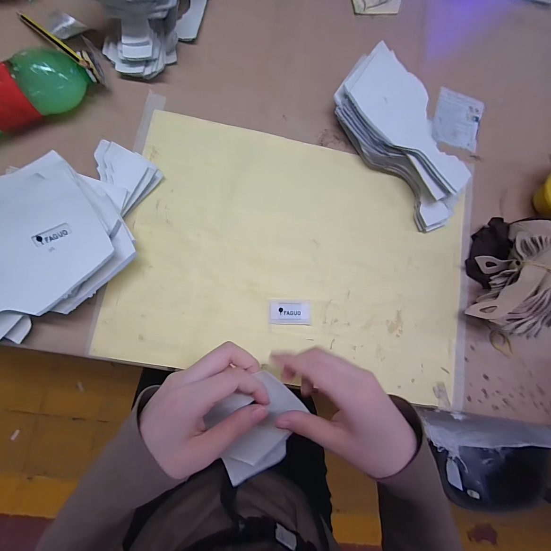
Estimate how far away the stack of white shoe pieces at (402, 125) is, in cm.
36.8
